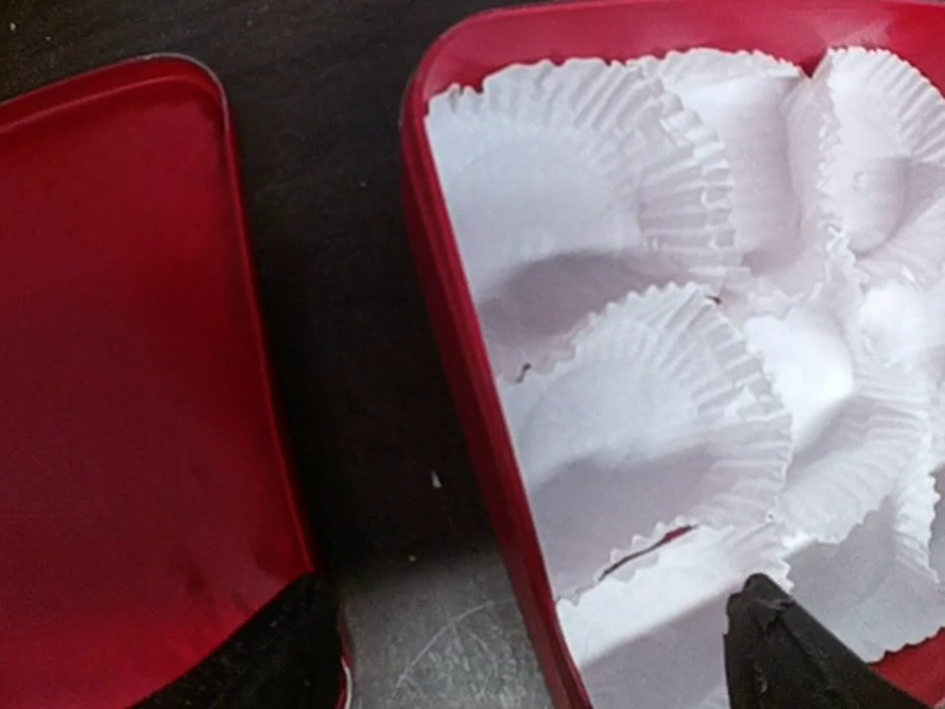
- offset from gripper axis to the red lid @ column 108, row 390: left 11.0 centimeters, then up 1.4 centimeters
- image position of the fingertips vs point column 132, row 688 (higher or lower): higher
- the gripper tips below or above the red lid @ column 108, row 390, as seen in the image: below
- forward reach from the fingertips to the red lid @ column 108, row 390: 4.2 centimeters
